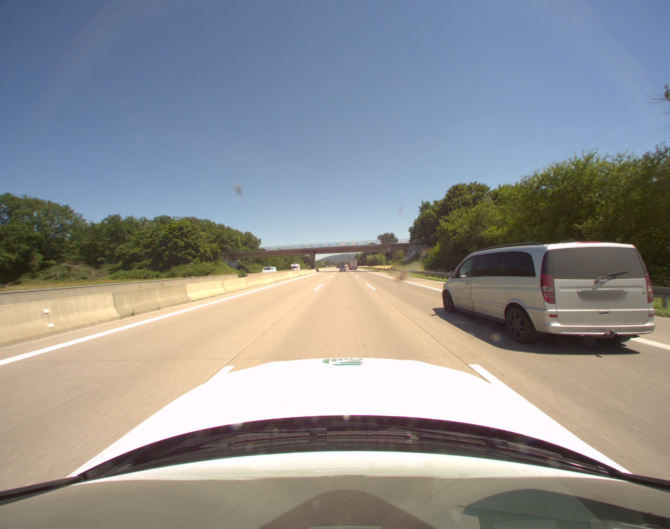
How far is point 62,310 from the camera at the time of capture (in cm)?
634

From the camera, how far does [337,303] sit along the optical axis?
10099 millimetres

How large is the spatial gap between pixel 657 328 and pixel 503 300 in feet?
7.23

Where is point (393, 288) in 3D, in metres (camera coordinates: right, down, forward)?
(3.41, 1.60, 16.06)

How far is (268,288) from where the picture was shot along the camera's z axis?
18.0 m

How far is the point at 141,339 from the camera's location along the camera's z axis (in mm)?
5412

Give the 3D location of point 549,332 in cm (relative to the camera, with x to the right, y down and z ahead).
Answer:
(348, 114, 416)

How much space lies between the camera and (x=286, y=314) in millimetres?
7932

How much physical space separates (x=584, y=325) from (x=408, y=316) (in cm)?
418

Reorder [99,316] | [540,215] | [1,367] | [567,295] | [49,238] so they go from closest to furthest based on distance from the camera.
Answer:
[567,295]
[1,367]
[99,316]
[540,215]
[49,238]

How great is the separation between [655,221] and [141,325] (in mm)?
20390

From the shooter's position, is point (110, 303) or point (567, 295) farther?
point (110, 303)

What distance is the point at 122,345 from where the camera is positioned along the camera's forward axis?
503 cm

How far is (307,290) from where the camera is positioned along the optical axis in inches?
629

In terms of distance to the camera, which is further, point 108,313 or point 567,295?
point 108,313

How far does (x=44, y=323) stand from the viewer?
593 cm

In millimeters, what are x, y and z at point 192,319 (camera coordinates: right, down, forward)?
(-4445, 1667, 7549)

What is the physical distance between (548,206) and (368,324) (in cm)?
1880

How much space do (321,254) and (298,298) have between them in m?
55.9

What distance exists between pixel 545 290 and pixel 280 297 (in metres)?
10.6

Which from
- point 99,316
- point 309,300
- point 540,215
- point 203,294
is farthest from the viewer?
point 540,215

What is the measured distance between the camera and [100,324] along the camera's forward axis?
7.02m
